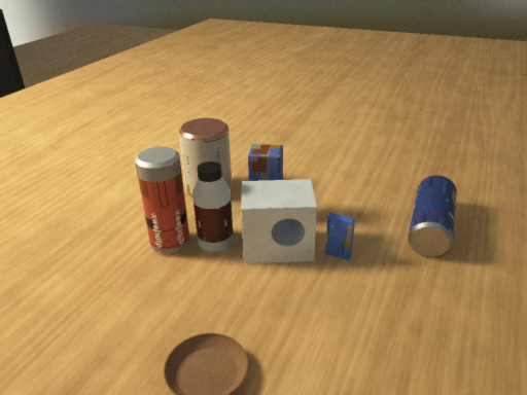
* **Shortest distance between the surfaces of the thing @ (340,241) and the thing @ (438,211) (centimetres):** 7
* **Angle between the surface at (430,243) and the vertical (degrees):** 0
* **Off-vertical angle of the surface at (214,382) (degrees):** 90
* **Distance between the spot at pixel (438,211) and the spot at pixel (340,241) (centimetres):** 13
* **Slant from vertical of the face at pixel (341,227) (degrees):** 0
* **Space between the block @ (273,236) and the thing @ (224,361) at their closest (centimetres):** 13
